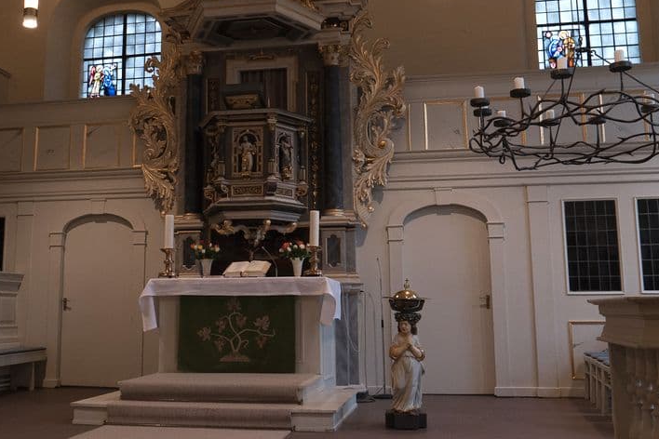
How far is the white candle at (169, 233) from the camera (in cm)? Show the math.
Edges: (169, 214), (168, 248)
Actual size: about 39.3 cm
Size in pixels = sqrt((169 - 168)^2 + (248 - 214)^2) = 34 px
Focal length: about 830 px
Depth = focal length * actual size / size in pixels = 830 * 39.3 / 34 = 959.4 cm
